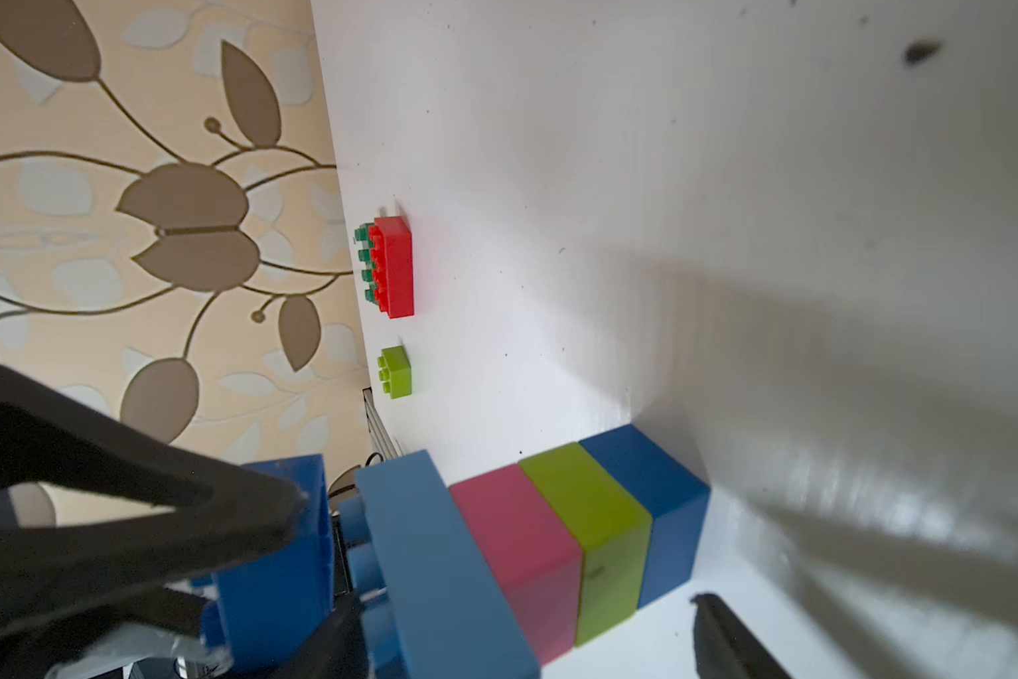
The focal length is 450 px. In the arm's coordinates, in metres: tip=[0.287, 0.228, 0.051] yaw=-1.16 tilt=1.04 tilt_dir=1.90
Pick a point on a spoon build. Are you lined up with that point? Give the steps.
Spoon build: at (517, 547)
Where the gripper would land if lowered straight down: (540, 619)
Offset right in the picture ≈ -0.001 m
Offset up in the picture ≈ 0.020 m
Picture right, in the arm's axes = (cos(yaw), sin(yaw)) = (cos(-1.16), sin(-1.16)) = (0.399, -0.917)
Picture up, in the arm's axes = (-sin(yaw), cos(yaw)) = (0.917, 0.399)
Move = offset right × picture right + offset up × picture up = -0.001 × (0.399, -0.917) + 0.020 × (0.917, 0.399) = (0.018, 0.009) m
Goal = tip + move = (0.287, 0.228) + (0.018, 0.009) = (0.305, 0.237) m
Length of the move = √(0.018² + 0.009²) = 0.02012 m
Lined up (within 0.02 m)? 0.02012 ≥ 0.02, so no
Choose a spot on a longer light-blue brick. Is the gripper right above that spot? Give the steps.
Longer light-blue brick: at (448, 604)
Where the gripper would land if lowered straight down: (540, 619)
Offset right in the picture ≈ 0.005 m (measured parallel to the ground, though from here the point appears left of the landing spot)
Offset up in the picture ≈ 0.021 m
Picture right, in the arm's axes = (cos(yaw), sin(yaw)) = (cos(-1.16), sin(-1.16)) = (0.399, -0.917)
Picture up, in the arm's axes = (-sin(yaw), cos(yaw)) = (0.917, 0.399)
Move = offset right × picture right + offset up × picture up = 0.005 × (0.399, -0.917) + 0.021 × (0.917, 0.399) = (0.021, 0.004) m
Goal = tip + move = (0.287, 0.228) + (0.021, 0.004) = (0.308, 0.232) m
Length of the move = √(0.021² + 0.004²) = 0.021 m
Lined up (within 0.02 m)? 0.021 ≥ 0.02, so no
